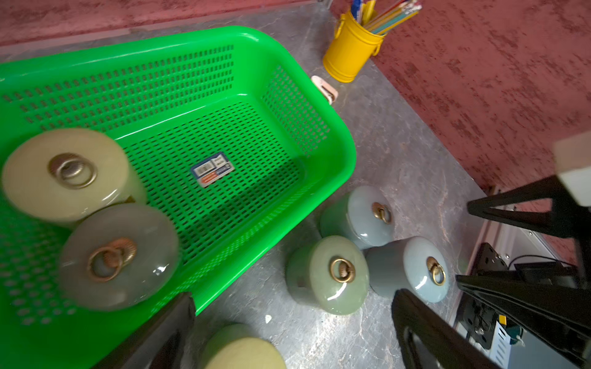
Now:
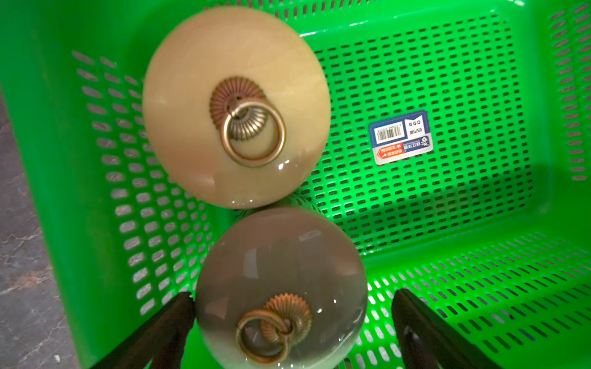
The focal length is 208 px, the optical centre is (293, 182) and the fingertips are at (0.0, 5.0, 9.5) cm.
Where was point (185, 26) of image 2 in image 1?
[26, 143]
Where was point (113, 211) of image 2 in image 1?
out of view
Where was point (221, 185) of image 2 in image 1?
[63, 205]
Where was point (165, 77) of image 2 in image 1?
[15, 165]
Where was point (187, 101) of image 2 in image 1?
[33, 170]
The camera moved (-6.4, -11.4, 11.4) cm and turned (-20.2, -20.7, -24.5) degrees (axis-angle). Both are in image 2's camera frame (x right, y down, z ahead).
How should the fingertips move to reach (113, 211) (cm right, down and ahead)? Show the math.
Same point in image 1: out of view, so can't triangulate
Depth ≈ 9.1 cm
Right of the camera = (x − centre x) × depth ÷ focal length = (113 − 293) × 9.1 ÷ 208 = -7.9 cm
Down from the camera = (y − centre y) × depth ÷ focal length = (211 − 182) × 9.1 ÷ 208 = 1.3 cm
Offset = (right, down, depth) − fingertips = (-7.9, 1.3, 9.1) − (0.0, 5.0, 9.5) = (-7.9, -3.7, -0.4) cm
Between the fingers? no
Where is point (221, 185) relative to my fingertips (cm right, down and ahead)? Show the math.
Same point in image 1: (63, 205)
Lens distortion: small
Without the rotation = (63, 205) rotated by (20.2, 20.7, 24.5) degrees = (196, 68)
Disparity in y = 68 − 185 = -117 px
Pixels from centre = 68 − 182 = -114 px
Depth = (focal length × move down − pixels from centre × move ahead) ÷ disparity = (208 × (-11.4) − (-114) × 11.4) ÷ (-117) = (-2371.2 − (-1299.6)) ÷ (-117) = -1071.6 ÷ (-117) = 9.2 cm
Right of the camera = (x − centre x) × depth ÷ focal length = (221 − 293) × 9.2 ÷ 208 = -3.2 cm
Down from the camera = (y − centre y) × depth ÷ focal length = (185 − 182) × 9.2 ÷ 208 = 0.1 cm
Offset = (right, down, depth) − fingertips = (-3.2, 0.1, 9.2) − (0.0, 5.0, 9.5) = (-3.2, -4.9, -0.3) cm
Between the fingers? no
